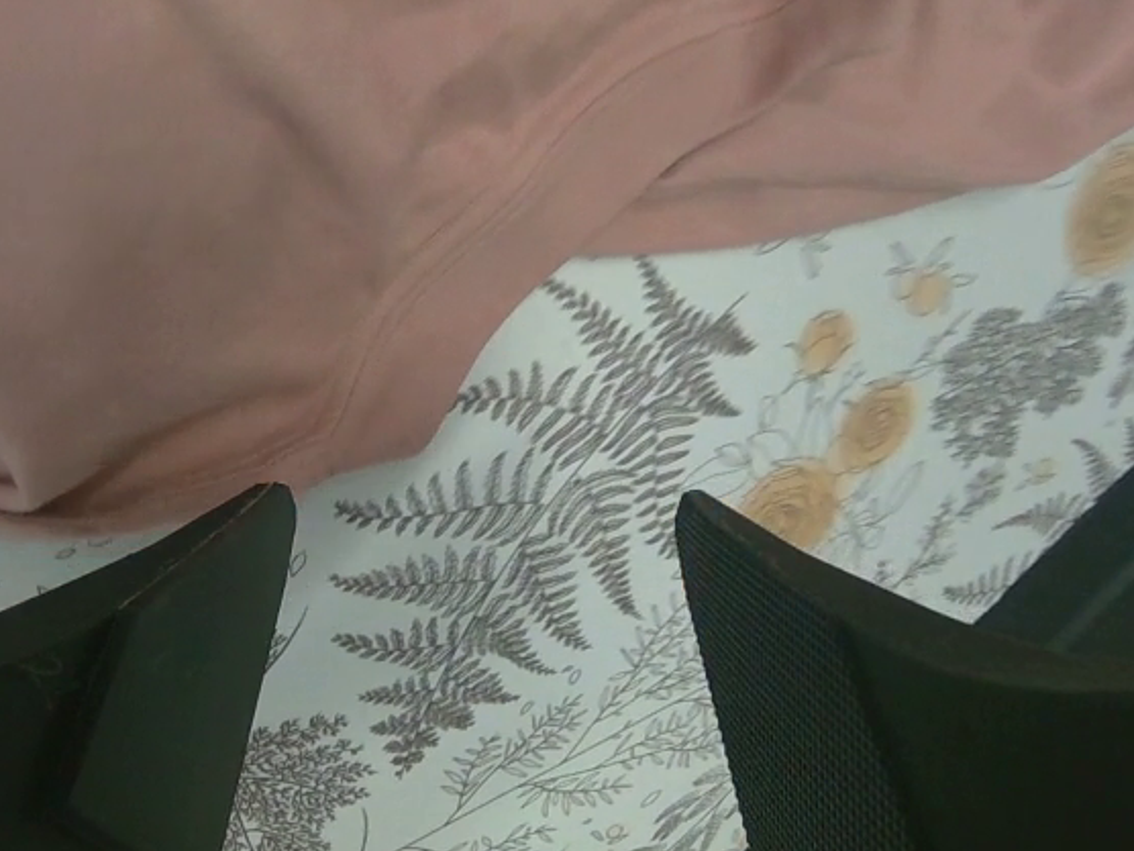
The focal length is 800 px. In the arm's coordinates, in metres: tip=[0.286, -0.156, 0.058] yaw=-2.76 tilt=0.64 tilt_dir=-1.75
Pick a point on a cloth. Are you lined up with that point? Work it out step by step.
Cloth: pixel (209, 184)
Spot straight below the gripper: (412, 425)
Error right in the image ≈ -0.039 m
Error up in the image ≈ 0.055 m
Image right, in the arm's axes = (cos(yaw), sin(yaw)) = (cos(-2.76), sin(-2.76)) = (-0.928, -0.372)
Image up, in the arm's axes = (-sin(yaw), cos(yaw)) = (0.372, -0.928)
Move = error right × image right + error up × image up = -0.039 × (-0.928, -0.372) + 0.055 × (0.372, -0.928) = (0.057, -0.037) m
Goal = tip + move = (0.286, -0.156) + (0.057, -0.037) = (0.343, -0.193) m
Distance to move = √(0.057² + (-0.037)²) = 0.068 m
Lined up (within 0.02 m)? 0.068 ≥ 0.02, so no
